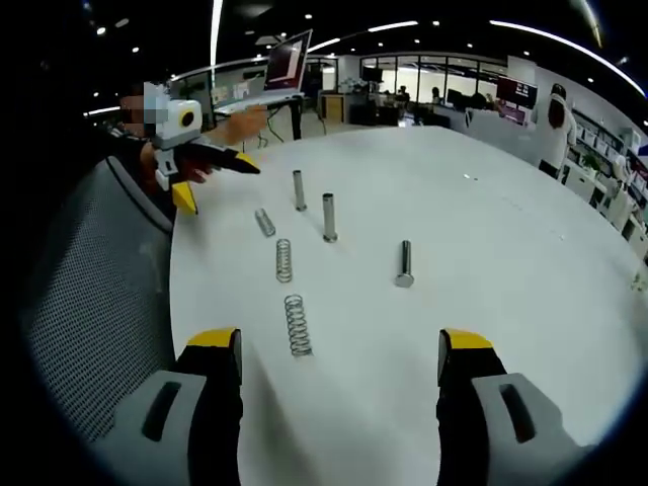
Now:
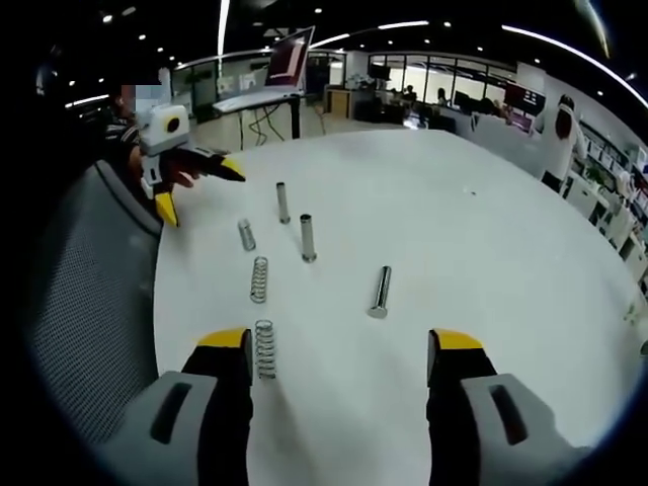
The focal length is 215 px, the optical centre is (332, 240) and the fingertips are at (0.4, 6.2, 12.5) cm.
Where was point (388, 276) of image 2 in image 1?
[409, 248]
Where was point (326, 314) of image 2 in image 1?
[353, 286]
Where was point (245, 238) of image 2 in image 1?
[264, 225]
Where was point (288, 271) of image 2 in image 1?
[310, 251]
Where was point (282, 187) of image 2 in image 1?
[299, 175]
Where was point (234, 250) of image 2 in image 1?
[253, 237]
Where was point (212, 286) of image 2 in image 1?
[233, 271]
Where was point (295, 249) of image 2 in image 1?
[315, 231]
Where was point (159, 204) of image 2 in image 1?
[176, 192]
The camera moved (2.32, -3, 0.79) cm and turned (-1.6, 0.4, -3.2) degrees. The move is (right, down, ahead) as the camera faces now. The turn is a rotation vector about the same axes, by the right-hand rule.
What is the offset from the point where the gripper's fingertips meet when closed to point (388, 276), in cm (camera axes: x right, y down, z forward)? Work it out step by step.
Same point in image 1: (409, 248)
Lens distortion: small
Without the rotation = (409, 248) rotated by (1.6, -0.4, 3.2) degrees = (407, 246)
Disparity in y = 246 − 276 = -30 px
Pixels from centre = 246 − 240 = 6 px
Depth = (focal length × move down − pixels from centre × move ahead) ÷ disparity = (215 × (-3) − 6 × 0.79) ÷ (-30) = (-645 − 4.74) ÷ (-30) = -649.74 ÷ (-30) = 21.7 cm
Right of the camera ≈ 5.9 cm
Down from the camera ≈ 3.7 cm
From the fingertips = (right, down, depth) − fingertips = (5.9, 3.7, 21.7) − (0.4, 6.2, 12.5) = (5.5, -2.5, 9.2) cm
Would the fingertips close on that exact spot? no
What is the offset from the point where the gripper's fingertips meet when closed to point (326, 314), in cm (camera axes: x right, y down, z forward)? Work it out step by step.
Same point in image 1: (353, 286)
Lens distortion: too large to triangulate
Estimated depth ≈ 19.6 cm
Right of the camera ≈ -0.5 cm
Down from the camera ≈ 7.1 cm
From the fingertips = (right, down, depth) − fingertips = (-0.5, 7.1, 19.6) − (0.4, 6.2, 12.5) = (-0.9, 0.9, 7.1) cm
Would the fingertips close on that exact spot? no
